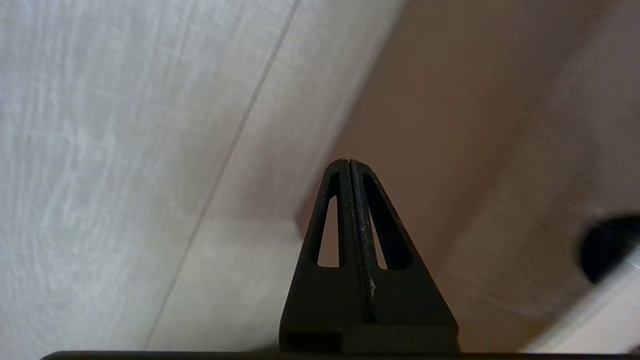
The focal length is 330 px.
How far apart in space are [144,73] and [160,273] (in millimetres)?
173

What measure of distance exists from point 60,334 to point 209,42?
0.945 feet

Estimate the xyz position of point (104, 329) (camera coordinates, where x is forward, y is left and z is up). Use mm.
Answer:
(295, 194, -135)

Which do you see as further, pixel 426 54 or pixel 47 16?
pixel 426 54

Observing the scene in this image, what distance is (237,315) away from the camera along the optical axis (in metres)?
0.355

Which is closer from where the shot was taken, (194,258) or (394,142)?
(394,142)

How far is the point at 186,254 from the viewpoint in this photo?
25.8 cm

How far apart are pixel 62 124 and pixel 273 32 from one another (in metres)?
0.114

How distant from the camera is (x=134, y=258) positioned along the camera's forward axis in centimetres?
24.3

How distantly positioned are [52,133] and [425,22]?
0.198 m

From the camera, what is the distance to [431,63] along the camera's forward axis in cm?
17.2

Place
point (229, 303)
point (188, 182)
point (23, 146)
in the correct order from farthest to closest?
1. point (229, 303)
2. point (188, 182)
3. point (23, 146)

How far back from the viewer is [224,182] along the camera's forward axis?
0.721ft

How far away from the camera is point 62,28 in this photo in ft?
0.442

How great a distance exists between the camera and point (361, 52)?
0.187m

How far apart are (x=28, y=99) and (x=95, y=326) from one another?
0.738 ft

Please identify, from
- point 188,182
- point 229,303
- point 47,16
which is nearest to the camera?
point 47,16

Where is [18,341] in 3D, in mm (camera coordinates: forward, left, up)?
(266, 245, -131)

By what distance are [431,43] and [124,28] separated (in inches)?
5.79

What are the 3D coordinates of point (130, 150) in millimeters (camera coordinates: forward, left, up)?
(182, 105, 18)

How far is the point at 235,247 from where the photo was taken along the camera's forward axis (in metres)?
0.272

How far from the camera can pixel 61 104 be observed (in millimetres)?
154

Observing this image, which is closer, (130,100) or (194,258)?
(130,100)
